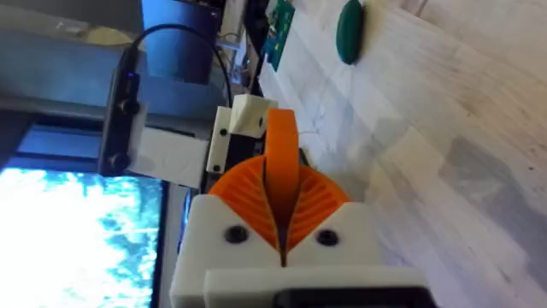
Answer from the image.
1. In terms of depth, which comes first from the camera: point (56, 220) or point (311, 178)? Return JSON.
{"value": "point (311, 178)"}
2. Estimate the camera's range to point (411, 122). [inches] Return JSON.
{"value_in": 13}
3. At what distance from the camera does point (408, 241) appear, in inches? Return JSON.
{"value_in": 13}
4. Depth estimate for point (441, 143), please. [inches] Return JSON.
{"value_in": 12}
5. distance camera point (86, 223)
[inches] Return JSON.
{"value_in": 116}
6. From where this photo was taken, how far away is point (475, 67), in inches? Return JSON.
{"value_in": 11}
7. Taking depth into account, what's the distance between point (475, 67) and point (408, 241), in inches? Return JSON.
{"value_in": 7}
